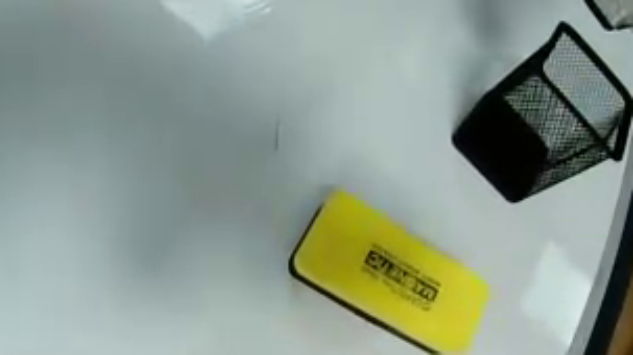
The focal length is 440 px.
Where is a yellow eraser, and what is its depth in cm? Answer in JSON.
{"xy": [360, 257], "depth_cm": 22.2}
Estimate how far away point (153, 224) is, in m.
0.217
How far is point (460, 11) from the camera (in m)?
0.369
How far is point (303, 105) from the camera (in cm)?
27.5
